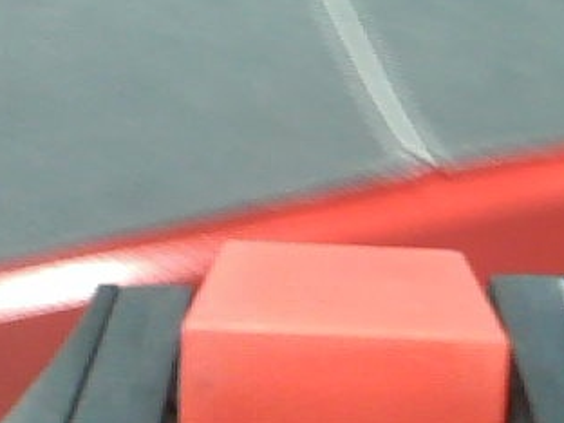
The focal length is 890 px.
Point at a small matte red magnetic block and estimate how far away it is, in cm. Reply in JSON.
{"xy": [347, 369], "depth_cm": 9.3}
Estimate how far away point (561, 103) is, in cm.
58.5
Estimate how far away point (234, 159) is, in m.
0.546
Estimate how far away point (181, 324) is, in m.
0.095
